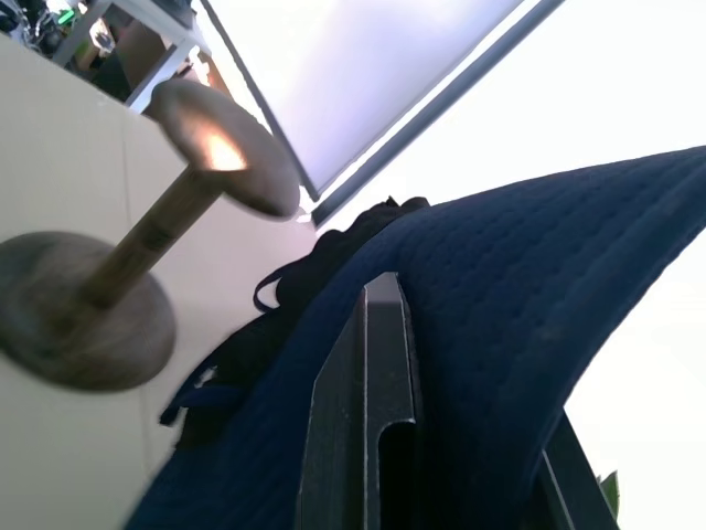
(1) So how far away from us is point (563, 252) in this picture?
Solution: 6.9cm
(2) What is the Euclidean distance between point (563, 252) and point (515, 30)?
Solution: 98.8cm
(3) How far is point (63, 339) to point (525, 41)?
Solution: 94.8cm
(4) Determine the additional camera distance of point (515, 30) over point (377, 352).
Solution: 80.9cm
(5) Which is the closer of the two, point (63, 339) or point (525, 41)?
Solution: point (63, 339)
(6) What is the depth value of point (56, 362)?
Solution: 27.4cm
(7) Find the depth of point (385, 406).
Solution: 6.1cm
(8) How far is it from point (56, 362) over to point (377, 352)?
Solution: 28.3cm
